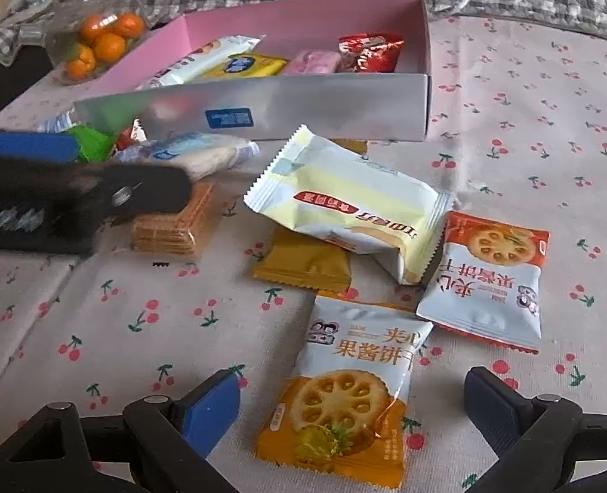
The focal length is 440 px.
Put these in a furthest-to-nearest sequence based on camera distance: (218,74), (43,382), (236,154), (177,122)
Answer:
(218,74) > (177,122) > (236,154) > (43,382)

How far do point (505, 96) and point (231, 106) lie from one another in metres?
0.200

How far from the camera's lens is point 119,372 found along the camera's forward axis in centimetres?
17.2

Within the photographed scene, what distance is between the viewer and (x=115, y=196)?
5.32 inches

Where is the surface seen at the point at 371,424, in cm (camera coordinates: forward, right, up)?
(13.2, 2.1, -5.6)

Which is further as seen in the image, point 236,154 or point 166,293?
point 236,154

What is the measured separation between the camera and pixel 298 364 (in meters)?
0.155

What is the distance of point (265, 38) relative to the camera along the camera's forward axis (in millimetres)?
420

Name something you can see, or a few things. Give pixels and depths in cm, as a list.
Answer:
- cracker packet (347, 394): 14.1 cm

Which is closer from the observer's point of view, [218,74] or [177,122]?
[177,122]

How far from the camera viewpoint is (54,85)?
49.2cm

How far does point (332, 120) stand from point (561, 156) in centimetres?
14.4

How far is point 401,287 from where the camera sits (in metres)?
0.184

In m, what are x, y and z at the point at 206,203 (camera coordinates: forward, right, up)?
(0.218, -0.049, 0.022)

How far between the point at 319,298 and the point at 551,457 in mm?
124

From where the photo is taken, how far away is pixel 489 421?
0.103 metres

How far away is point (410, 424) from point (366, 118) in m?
0.180

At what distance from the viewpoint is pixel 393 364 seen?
0.481 ft
